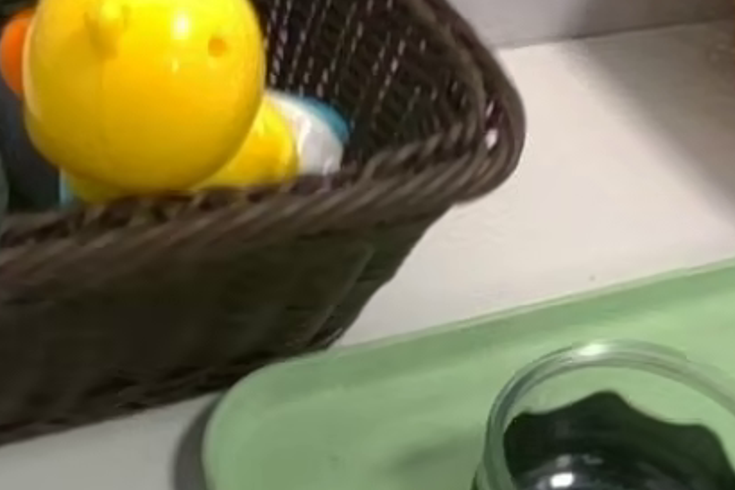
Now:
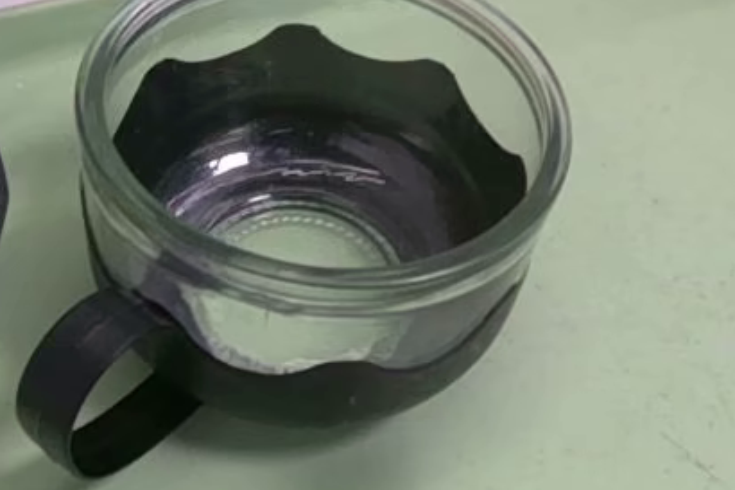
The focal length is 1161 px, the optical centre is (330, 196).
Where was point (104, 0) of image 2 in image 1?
[493, 322]
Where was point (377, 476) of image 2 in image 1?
out of view
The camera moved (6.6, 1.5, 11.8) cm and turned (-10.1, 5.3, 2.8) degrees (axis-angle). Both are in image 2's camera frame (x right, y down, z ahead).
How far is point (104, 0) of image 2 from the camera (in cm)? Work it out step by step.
Same point in image 1: (493, 322)
Lens distortion: small
Corrected for the turn = (493, 322) rotated by (10.1, -5.3, -2.8) degrees = (385, 111)
Shift in x = 385 - 104 = 281 px
Pixels from centre = 385 - 330 = 55 px
Depth = (focal length * move right - pixels from centre * move ahead) / shift = (1161 * 6.6 - 55 * 11.8) / 281 = (7662.6 - 649) / 281 = 7013.6 / 281 = 25.0 cm
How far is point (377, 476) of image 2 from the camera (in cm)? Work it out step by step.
Same point in image 1: out of view, so can't triangulate
Depth by eye: about 19.7 cm
